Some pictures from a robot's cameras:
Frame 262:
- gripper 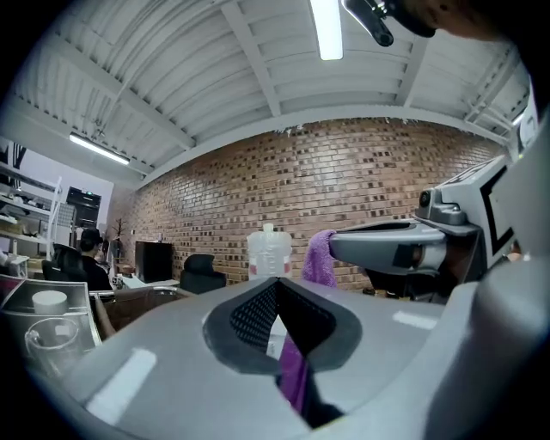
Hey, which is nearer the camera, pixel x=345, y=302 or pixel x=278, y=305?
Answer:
Pixel x=345, y=302
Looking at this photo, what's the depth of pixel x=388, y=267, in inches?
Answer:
About 2.9 in
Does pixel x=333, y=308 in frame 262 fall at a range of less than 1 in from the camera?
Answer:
No
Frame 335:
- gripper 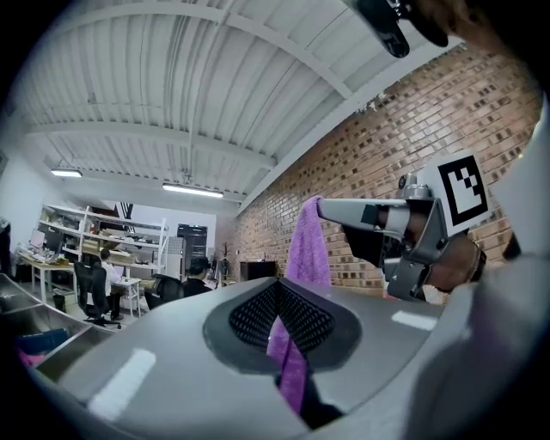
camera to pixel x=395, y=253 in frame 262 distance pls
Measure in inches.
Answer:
About 2.7 in
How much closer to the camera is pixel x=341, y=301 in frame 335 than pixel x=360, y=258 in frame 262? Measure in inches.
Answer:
1.1 in
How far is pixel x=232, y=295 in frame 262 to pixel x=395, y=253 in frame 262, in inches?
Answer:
About 4.5 in
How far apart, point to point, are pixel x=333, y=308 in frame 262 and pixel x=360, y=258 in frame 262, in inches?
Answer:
About 2.0 in
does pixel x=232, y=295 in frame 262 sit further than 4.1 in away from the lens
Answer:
No
